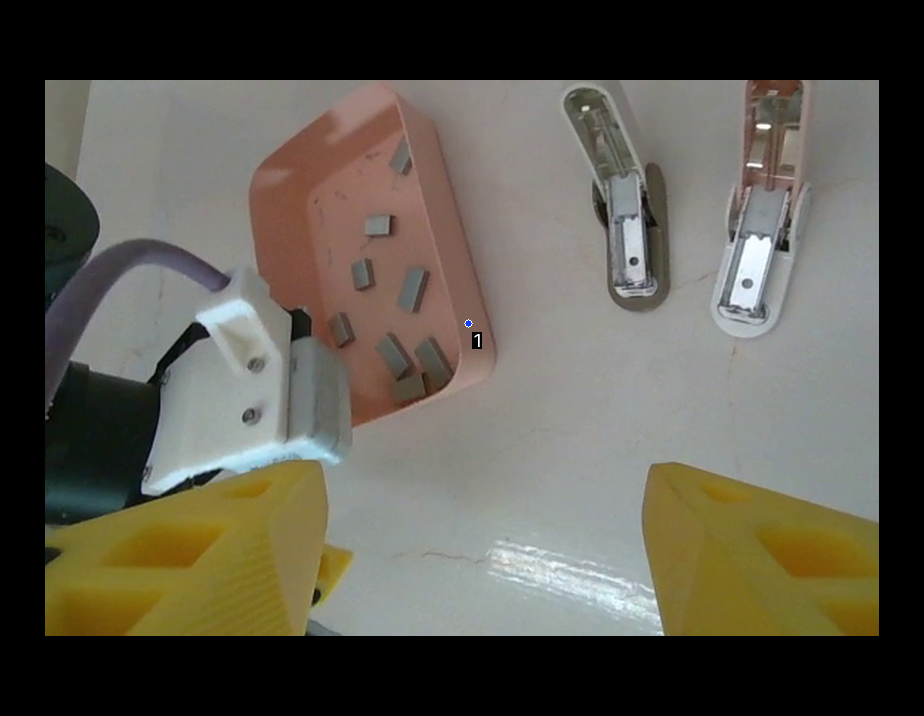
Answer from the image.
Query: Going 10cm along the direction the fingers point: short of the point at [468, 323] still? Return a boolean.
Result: True
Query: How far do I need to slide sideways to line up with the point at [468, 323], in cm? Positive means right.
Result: -0.7
